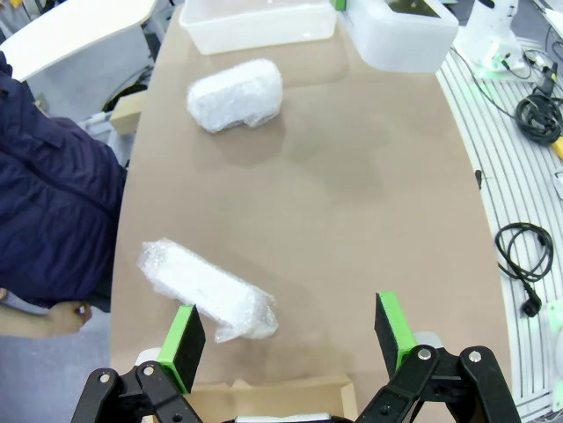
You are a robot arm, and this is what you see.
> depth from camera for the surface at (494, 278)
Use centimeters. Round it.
~39 centimeters
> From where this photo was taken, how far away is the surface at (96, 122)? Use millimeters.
~1699 millimeters
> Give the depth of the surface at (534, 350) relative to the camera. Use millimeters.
~450 millimeters
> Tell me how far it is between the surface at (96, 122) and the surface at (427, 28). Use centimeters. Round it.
~204 centimeters
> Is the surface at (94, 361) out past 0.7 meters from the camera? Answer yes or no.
Yes
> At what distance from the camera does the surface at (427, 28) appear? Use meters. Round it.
~0.17 meters
